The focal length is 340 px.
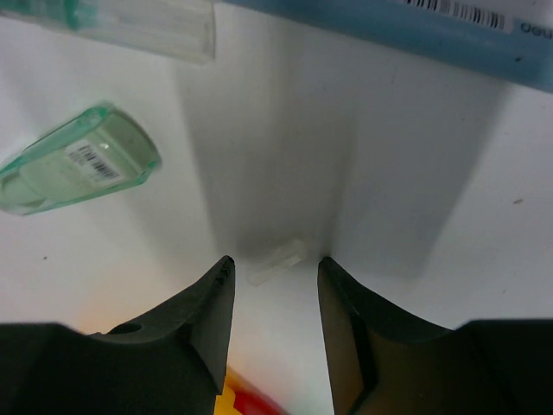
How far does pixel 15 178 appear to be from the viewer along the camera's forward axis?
0.12m

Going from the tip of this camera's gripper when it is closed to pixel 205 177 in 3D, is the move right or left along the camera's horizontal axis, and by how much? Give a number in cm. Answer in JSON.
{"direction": "left", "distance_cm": 2.5}

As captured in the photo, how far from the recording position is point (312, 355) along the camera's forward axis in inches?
9.14

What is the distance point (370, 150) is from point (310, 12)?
0.04 metres

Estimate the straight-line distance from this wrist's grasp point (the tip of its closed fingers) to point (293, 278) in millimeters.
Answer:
17

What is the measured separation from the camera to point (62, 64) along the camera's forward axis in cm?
9.6

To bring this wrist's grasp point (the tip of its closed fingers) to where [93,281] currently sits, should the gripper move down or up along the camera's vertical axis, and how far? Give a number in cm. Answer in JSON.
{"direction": "down", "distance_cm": 2.0}

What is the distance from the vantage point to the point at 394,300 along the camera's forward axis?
16.0 centimetres

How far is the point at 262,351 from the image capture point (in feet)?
0.80

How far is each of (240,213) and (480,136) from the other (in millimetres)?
84

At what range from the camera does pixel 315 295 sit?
0.17 m

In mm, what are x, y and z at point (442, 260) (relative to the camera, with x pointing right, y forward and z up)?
(64, 132, -20)

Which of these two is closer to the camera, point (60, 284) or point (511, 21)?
point (511, 21)

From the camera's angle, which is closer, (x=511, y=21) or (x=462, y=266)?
(x=511, y=21)

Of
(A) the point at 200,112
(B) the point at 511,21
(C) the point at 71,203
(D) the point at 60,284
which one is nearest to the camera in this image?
(B) the point at 511,21

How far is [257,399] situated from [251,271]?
0.25 metres

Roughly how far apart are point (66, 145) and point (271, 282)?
0.10 m

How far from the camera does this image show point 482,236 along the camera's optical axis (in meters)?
0.12

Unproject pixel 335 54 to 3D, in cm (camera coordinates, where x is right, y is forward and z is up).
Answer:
(1.3, 8.1, 3.8)

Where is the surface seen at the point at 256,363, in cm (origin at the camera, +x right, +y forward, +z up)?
(-1.9, 26.6, -12.1)

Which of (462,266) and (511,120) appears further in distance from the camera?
(462,266)

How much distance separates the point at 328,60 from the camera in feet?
0.27

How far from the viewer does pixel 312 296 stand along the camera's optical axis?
6.73 inches

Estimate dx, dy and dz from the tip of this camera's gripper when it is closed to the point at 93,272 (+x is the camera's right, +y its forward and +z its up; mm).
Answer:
(-106, 46, -13)

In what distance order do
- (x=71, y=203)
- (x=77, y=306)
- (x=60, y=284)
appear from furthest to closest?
1. (x=77, y=306)
2. (x=60, y=284)
3. (x=71, y=203)

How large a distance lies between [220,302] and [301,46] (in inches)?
3.01
